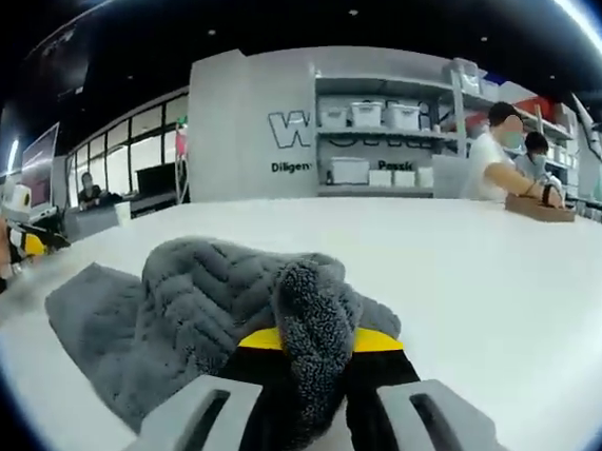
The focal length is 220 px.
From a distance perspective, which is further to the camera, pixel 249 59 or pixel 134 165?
pixel 134 165

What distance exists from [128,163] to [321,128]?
159.52 inches

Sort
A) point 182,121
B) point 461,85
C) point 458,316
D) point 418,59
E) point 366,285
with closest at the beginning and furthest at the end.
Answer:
point 458,316 < point 366,285 < point 461,85 < point 418,59 < point 182,121

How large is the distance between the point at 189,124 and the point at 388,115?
8.098 feet

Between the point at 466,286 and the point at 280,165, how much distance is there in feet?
8.72

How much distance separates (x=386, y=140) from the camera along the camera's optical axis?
96.86 inches

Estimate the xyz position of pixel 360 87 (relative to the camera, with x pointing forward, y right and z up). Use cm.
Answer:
(209.0, 63.8, 154.3)

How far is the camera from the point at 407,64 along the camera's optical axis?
2.14 metres

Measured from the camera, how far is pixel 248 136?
2.63 meters

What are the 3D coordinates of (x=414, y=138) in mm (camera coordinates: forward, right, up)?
(2383, 1412, 1098)

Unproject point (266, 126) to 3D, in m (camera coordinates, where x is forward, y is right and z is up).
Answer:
(2.595, -0.449, 1.237)

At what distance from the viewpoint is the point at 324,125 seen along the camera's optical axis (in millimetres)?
2105

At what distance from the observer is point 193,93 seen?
240.3 centimetres

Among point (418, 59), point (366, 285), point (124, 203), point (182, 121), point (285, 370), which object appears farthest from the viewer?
point (182, 121)

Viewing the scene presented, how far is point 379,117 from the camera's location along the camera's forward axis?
1.82 m

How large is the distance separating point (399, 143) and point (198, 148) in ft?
8.41

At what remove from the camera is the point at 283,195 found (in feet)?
9.14

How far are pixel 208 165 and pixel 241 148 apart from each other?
49.9 cm

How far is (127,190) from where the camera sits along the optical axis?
11.741 feet

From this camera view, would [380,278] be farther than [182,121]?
No

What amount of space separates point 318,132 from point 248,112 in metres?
1.18

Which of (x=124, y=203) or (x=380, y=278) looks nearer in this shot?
(x=380, y=278)

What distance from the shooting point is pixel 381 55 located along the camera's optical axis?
7.105ft
